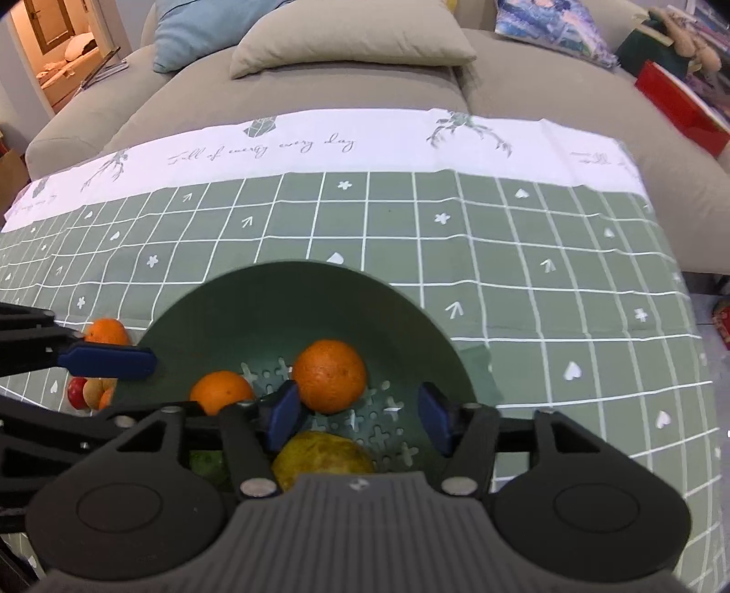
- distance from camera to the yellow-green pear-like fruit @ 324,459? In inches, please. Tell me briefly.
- The distance from the camera to the yellow-green pear-like fruit @ 324,459 is 6.2 inches.
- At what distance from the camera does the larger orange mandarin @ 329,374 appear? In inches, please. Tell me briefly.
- The distance between the lens and the larger orange mandarin @ 329,374 is 7.7 inches.
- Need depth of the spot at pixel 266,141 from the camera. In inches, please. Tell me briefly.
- From where the picture was taken, the spot at pixel 266,141 is about 15.6 inches away.
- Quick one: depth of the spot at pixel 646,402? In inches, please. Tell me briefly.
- The depth of the spot at pixel 646,402 is 7.8 inches.
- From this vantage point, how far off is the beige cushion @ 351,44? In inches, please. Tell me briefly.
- Along the camera's viewing axis, the beige cushion @ 351,44 is 17.7 inches out.
